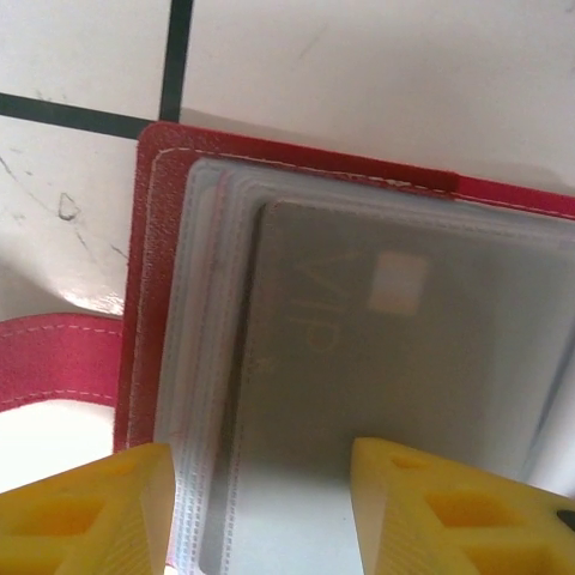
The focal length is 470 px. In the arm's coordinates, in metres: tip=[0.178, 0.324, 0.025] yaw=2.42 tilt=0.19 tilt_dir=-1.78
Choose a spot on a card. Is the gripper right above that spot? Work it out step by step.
Card: pixel (407, 361)
Going straight down, the gripper lands at: (262, 459)
Gap right in the image ≈ 0.027 m
Gap up in the image ≈ 0.022 m
Image right, in the arm's axes = (cos(yaw), sin(yaw)) = (cos(2.42), sin(2.42)) = (-0.751, 0.661)
Image up, in the arm's axes = (-sin(yaw), cos(yaw)) = (-0.661, -0.751)
Move = gap right × image right + gap up × image up = 0.027 × (-0.751, 0.661) + 0.022 × (-0.661, -0.751) = (-0.035, 0.001) m
New position = tip + move = (0.178, 0.324) + (-0.035, 0.001) = (0.143, 0.325) m
Distance to move = √((-0.035)² + 0.001²) = 0.035 m
Lined up (within 0.02 m)? 0.035 ≥ 0.02, so no
